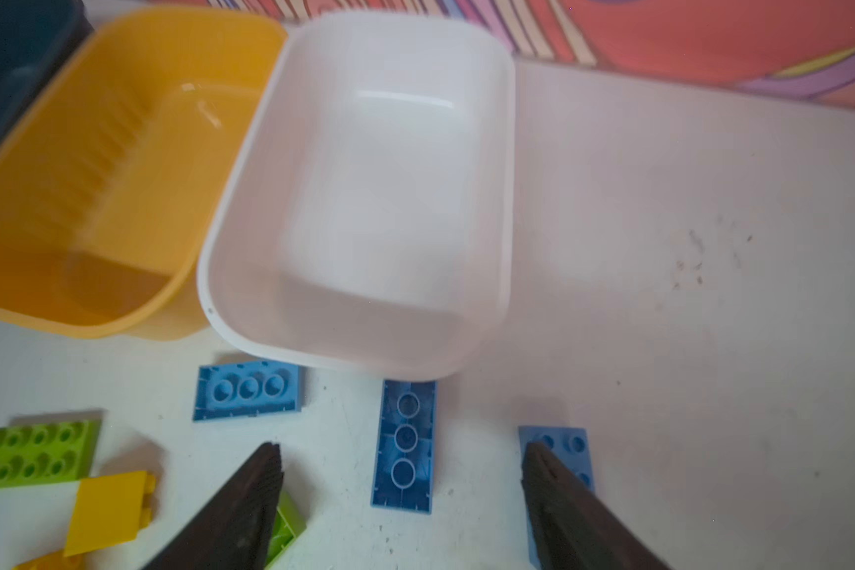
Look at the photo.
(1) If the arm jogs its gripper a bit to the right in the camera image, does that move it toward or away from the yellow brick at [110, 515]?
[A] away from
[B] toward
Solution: [A]
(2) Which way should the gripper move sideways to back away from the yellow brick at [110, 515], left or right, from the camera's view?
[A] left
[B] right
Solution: [B]
